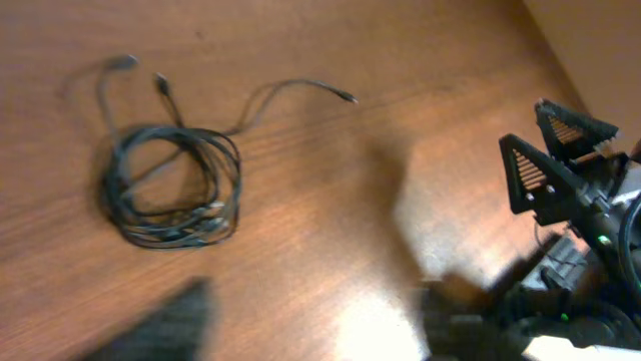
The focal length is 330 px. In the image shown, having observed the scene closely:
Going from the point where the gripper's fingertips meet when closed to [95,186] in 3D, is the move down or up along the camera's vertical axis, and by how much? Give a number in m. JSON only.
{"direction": "up", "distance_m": 0.029}

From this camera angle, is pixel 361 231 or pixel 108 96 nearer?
pixel 108 96

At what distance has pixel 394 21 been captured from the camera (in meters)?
0.577

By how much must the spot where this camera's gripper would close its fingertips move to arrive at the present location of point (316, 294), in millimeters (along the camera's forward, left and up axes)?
(283, 4, -98)

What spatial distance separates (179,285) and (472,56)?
655mm

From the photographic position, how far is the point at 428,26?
0.615 metres

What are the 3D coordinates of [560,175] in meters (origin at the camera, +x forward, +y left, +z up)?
(0.295, -0.219, 0.005)

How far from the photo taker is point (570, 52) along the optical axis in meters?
0.787

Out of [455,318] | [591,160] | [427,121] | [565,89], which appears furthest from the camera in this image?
[565,89]

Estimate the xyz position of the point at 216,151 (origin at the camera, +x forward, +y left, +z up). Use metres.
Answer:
(0.376, 0.121, 0.034)

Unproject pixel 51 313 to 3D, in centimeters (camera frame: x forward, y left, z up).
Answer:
(27.6, 23.1, -11.3)

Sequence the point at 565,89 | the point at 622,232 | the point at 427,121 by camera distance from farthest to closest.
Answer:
1. the point at 565,89
2. the point at 427,121
3. the point at 622,232

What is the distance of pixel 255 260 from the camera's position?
1.181ft

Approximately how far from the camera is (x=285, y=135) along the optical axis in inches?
16.54

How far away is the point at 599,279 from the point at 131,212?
50.8 cm

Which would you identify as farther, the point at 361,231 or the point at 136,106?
the point at 361,231

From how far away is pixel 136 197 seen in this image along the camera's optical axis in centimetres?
32.8

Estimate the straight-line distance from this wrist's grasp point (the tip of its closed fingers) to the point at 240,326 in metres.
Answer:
0.278

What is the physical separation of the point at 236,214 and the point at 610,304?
1.365 ft

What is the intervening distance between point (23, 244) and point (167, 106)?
18.5cm

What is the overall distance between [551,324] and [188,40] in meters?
0.579

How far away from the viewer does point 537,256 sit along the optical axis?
1.830 feet

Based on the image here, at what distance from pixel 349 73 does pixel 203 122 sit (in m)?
0.234

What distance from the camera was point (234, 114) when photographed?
1.309 ft

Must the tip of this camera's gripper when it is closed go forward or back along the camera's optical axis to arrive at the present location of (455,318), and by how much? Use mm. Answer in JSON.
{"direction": "back", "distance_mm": 22}

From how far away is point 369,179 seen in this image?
0.456m

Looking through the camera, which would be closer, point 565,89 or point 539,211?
point 539,211
